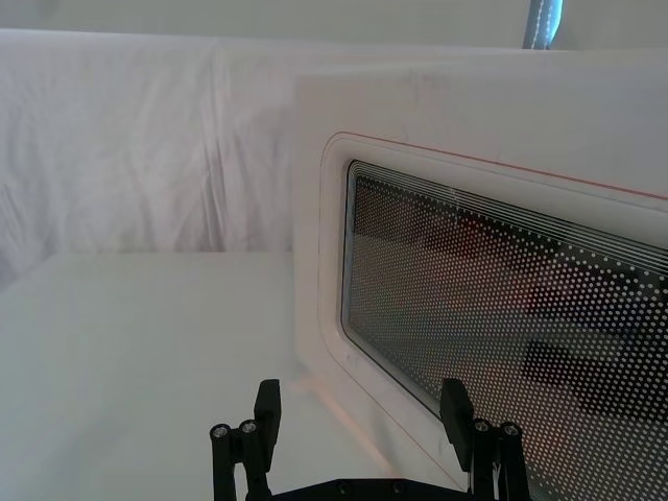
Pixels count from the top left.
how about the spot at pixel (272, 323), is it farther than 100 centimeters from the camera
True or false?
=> False
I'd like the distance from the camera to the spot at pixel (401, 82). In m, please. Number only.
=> 0.198
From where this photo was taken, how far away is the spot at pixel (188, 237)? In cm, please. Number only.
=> 68.4
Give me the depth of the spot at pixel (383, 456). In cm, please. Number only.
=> 27.9
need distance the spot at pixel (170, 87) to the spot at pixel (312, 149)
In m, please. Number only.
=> 0.429
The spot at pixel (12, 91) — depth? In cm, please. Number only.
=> 58.4
